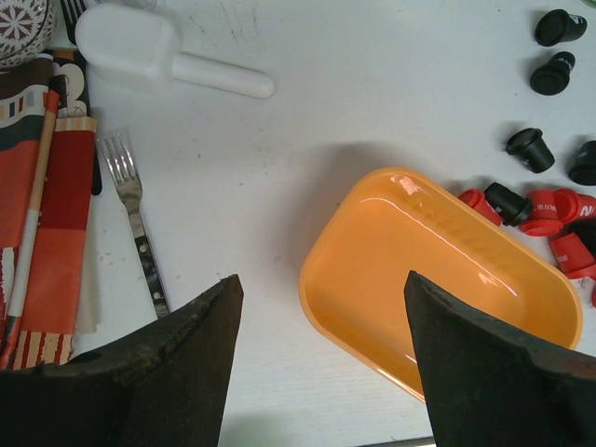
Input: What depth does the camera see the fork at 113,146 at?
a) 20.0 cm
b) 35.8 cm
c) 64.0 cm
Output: b)
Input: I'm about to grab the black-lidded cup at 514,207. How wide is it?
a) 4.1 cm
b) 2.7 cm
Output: b)
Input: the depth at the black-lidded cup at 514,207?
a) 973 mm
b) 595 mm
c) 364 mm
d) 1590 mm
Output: c)
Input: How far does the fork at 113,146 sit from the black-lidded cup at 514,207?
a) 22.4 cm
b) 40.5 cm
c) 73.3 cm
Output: b)
